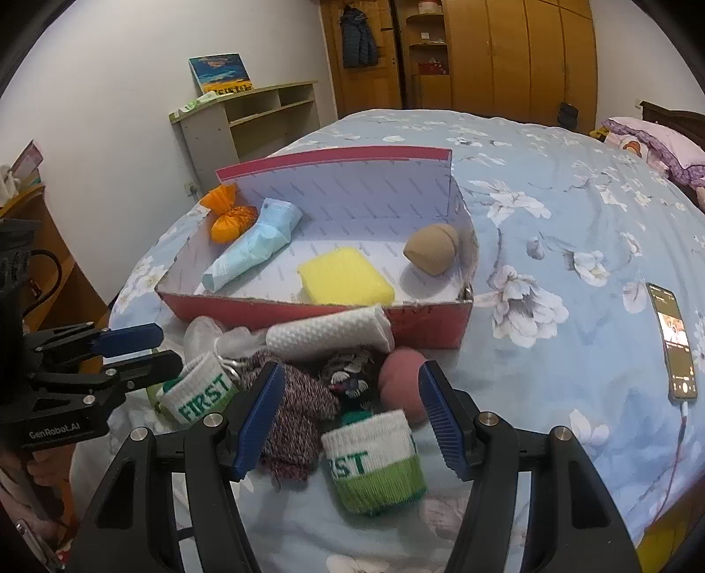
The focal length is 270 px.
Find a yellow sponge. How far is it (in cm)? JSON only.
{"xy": [346, 281], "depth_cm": 21.4}
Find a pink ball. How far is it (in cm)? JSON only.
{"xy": [403, 386], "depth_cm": 14.6}
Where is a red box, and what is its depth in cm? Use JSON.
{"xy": [423, 324], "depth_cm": 16.8}
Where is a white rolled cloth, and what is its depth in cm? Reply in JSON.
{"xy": [331, 335], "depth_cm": 15.2}
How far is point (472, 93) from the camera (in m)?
1.899
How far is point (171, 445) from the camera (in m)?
0.061
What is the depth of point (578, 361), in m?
0.148
